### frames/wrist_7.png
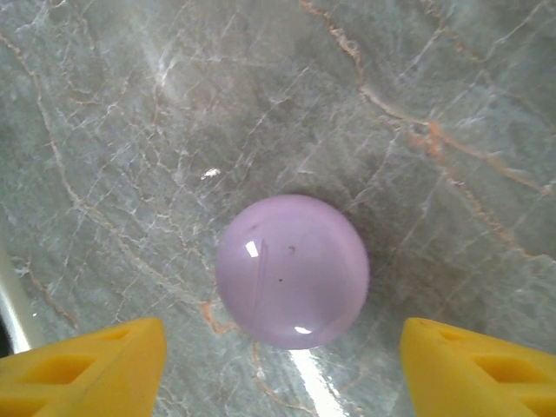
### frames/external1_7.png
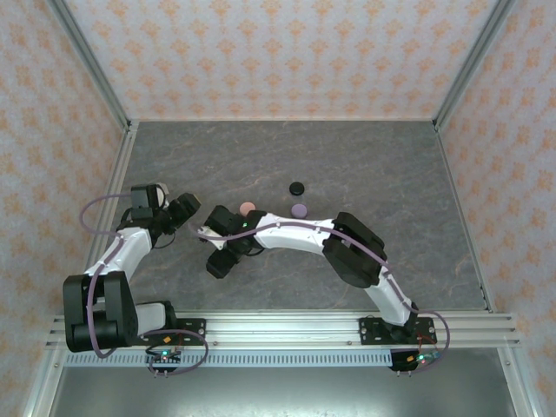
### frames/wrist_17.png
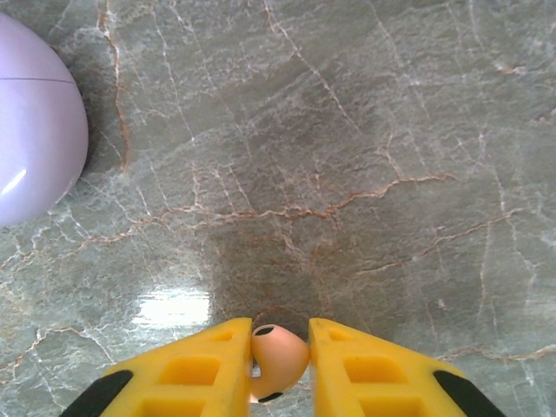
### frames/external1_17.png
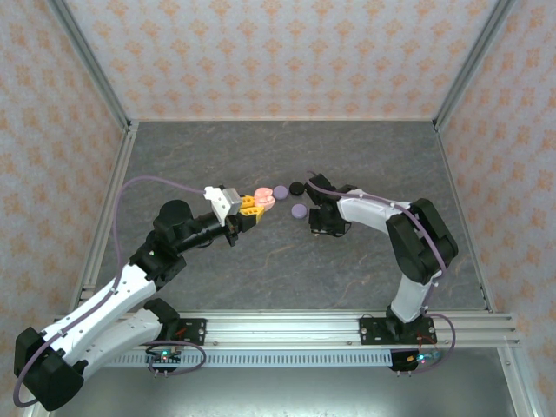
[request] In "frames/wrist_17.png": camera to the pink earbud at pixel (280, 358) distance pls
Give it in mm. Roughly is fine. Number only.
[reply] 85
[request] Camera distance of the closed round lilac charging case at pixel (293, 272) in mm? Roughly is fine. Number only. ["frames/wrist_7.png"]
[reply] 101
